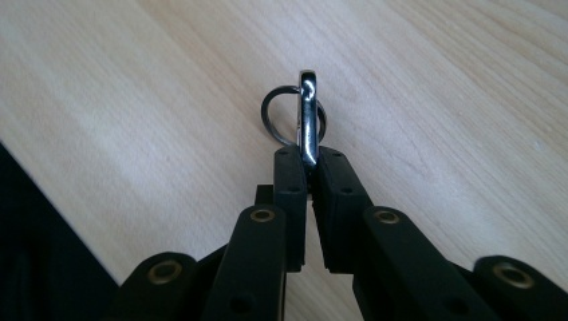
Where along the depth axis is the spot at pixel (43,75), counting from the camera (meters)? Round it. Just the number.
0.14
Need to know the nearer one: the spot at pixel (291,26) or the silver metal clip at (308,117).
silver metal clip at (308,117)
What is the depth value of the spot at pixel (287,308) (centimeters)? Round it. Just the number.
12
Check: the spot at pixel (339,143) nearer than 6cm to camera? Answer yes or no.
no
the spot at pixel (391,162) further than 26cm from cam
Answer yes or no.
no
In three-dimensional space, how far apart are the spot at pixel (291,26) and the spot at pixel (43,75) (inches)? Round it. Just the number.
5
